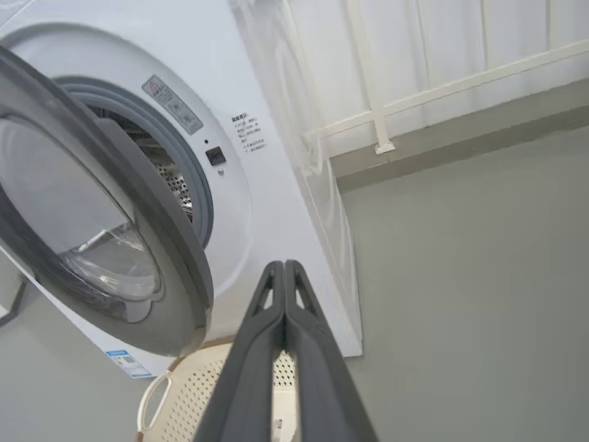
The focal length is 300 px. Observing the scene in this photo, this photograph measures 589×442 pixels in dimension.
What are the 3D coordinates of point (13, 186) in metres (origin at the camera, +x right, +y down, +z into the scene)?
(-0.460, -0.057, 0.462)

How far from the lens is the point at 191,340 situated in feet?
1.238

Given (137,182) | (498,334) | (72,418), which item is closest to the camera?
(137,182)

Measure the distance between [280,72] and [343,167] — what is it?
0.875 meters

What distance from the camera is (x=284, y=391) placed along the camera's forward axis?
1.937 ft

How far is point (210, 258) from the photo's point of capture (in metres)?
0.518

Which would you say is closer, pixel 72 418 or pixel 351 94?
pixel 72 418

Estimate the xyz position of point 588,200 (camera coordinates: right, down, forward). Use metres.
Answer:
(0.726, -0.051, 0.773)

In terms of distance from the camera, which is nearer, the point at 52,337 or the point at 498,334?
the point at 498,334

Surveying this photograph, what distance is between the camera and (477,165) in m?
1.106

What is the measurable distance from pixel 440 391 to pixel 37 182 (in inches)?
30.02

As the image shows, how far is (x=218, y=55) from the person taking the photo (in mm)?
344

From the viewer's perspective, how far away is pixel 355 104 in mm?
1321

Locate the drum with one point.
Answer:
(172, 175)

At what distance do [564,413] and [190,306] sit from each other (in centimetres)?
55.1

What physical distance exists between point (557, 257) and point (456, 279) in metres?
0.203

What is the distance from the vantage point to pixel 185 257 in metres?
0.287

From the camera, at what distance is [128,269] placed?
0.542 meters
